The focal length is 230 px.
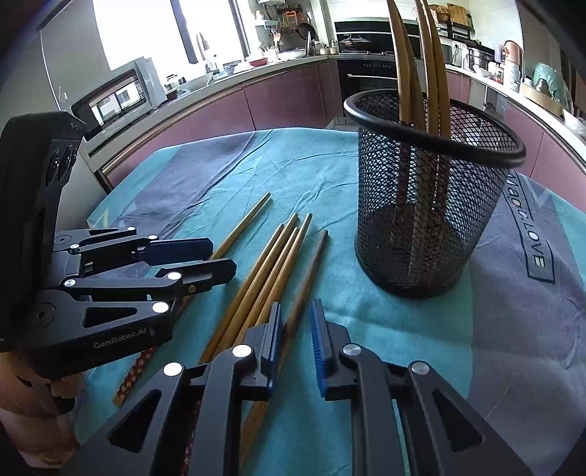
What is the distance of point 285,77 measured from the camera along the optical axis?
3.589ft

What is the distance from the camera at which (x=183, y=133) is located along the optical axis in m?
0.626

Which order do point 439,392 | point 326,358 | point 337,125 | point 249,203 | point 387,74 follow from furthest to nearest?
1. point 337,125
2. point 387,74
3. point 249,203
4. point 326,358
5. point 439,392

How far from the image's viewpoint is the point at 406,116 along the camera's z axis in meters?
0.096

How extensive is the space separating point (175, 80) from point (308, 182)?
1433mm

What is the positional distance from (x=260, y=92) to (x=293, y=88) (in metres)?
0.422

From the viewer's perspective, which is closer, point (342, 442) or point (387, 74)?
point (342, 442)

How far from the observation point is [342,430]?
83mm

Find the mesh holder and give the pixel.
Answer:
(425, 227)

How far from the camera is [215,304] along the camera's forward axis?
0.467ft

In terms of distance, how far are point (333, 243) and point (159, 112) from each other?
0.727 m

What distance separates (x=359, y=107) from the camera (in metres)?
0.089

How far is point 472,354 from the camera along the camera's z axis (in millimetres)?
88

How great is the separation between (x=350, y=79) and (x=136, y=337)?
7.702 ft

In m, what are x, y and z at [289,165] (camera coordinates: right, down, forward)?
(-0.006, -0.097, 0.235)

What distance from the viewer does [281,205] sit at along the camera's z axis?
19.4cm

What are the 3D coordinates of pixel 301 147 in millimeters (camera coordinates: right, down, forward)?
(9, -129, 253)

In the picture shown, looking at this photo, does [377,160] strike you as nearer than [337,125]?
Yes
